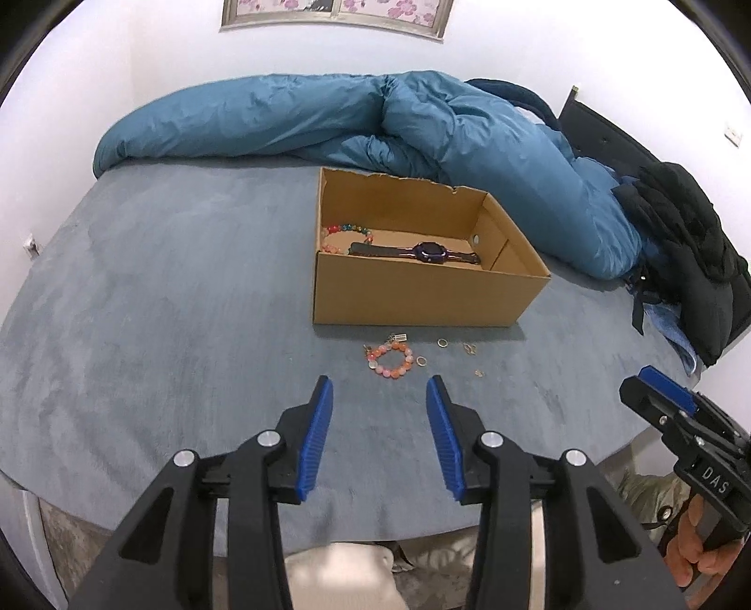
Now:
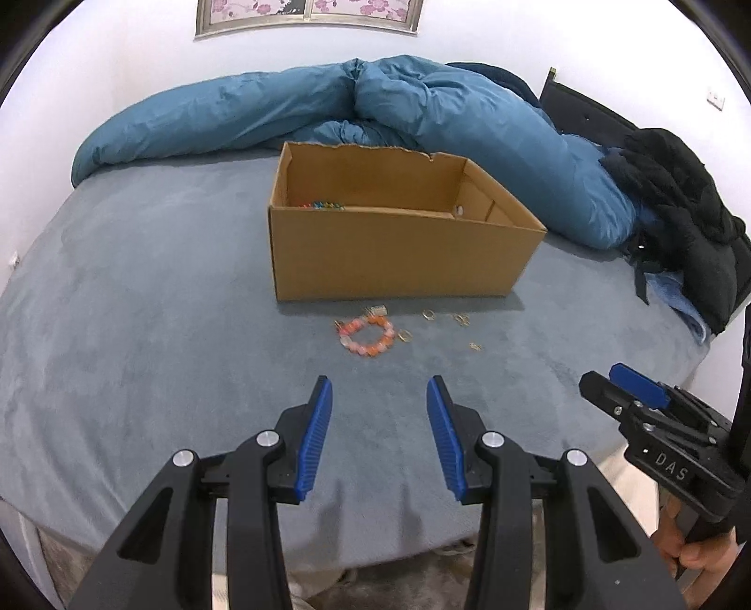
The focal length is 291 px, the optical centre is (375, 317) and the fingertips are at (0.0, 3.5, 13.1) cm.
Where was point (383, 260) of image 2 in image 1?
[409, 298]
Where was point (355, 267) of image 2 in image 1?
[385, 302]
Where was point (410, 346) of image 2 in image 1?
[426, 371]
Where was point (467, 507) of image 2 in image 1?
[466, 508]
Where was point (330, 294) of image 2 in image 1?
[360, 321]
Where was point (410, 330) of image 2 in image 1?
[426, 357]
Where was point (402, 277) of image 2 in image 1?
[423, 311]
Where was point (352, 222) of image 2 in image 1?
[385, 266]
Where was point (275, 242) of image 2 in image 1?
[318, 277]
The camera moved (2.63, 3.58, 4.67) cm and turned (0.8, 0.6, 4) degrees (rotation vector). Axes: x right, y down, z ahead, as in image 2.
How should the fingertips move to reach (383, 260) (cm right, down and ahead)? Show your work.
In image 1: (409, 298)
Lens distortion: small
With the camera's turn undone = (409, 298) rotated by (-0.8, -0.6, -4) degrees = (405, 300)
Shift in y = 300 − 260 = 40 px
Pixels from centre = 300 − 317 = -17 px
Depth = (focal length × move down − pixels from centre × move ahead) ÷ shift = (291 × 3.58 − (-17) × 4.67) ÷ 40 = (1041.78 − (-79.39)) ÷ 40 = 1121.17 ÷ 40 = 28.0 cm
Right of the camera = (x − centre x) × depth ÷ focal length = (383 − 375) × 28.0 ÷ 291 = 0.8 cm
Down from the camera = (y − centre y) × depth ÷ focal length = (260 − 317) × 28.0 ÷ 291 = -5.5 cm
Offset = (right, down, depth) − fingertips = (0.8, -5.5, 28.0) − (0.0, 3.5, 13.1) = (0.8, -9.0, 14.9) cm
Would closing now pinch that exact spot? no
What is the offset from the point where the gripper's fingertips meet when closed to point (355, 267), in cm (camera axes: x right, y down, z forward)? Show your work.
In image 1: (385, 302)
Lens distortion: small
With the camera's turn undone = (385, 302) rotated by (-0.8, -0.6, -4) degrees = (381, 306)
Shift in y = 306 − 267 = 39 px
Pixels from centre = 306 − 317 = -11 px
Depth = (focal length × move down − pixels from centre × move ahead) ÷ shift = (291 × 3.58 − (-11) × 4.67) ÷ 39 = (1041.78 − (-51.37)) ÷ 39 = 1093.15 ÷ 39 = 28.0 cm
Right of the camera = (x − centre x) × depth ÷ focal length = (355 − 375) × 28.0 ÷ 291 = -1.9 cm
Down from the camera = (y − centre y) × depth ÷ focal length = (267 − 317) × 28.0 ÷ 291 = -4.8 cm
Offset = (right, down, depth) − fingertips = (-1.9, -4.8, 28.0) − (0.0, 3.5, 13.1) = (-1.9, -8.3, 14.9) cm
Would closing now pinch that exact spot? no
